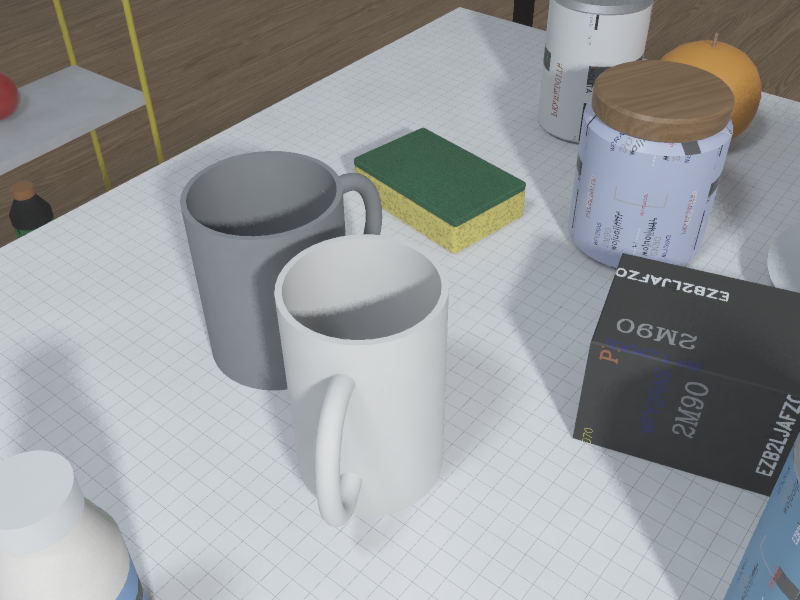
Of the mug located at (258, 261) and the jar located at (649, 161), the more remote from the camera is the jar.
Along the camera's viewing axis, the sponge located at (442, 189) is 556 mm out.
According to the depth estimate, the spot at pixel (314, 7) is 3248 mm from the camera.
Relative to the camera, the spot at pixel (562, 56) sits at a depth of 615 mm.
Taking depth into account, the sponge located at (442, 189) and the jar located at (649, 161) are 140 mm apart.
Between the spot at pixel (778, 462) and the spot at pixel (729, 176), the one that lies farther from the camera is the spot at pixel (729, 176).
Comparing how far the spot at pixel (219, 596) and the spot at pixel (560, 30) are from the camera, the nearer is the spot at pixel (219, 596).
